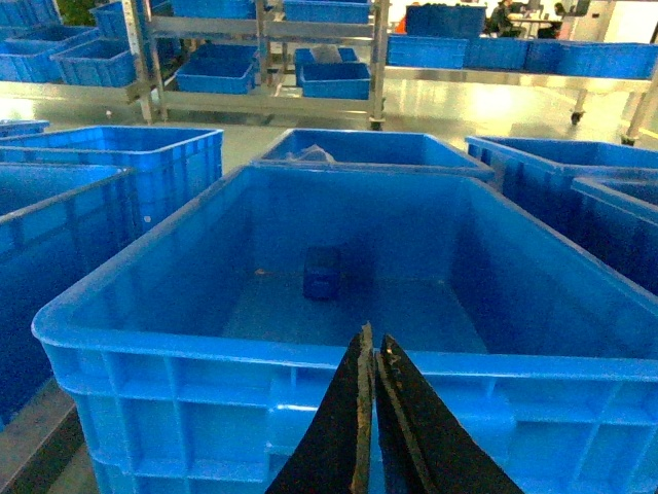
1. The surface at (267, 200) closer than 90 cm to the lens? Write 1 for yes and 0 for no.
1
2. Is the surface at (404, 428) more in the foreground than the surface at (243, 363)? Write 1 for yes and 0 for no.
1
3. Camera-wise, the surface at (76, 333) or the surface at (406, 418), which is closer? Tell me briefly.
It's the surface at (406, 418).
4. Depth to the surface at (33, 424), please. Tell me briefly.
The depth is 31.3 cm.
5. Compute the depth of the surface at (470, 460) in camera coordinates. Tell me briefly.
6.4 cm, roughly.
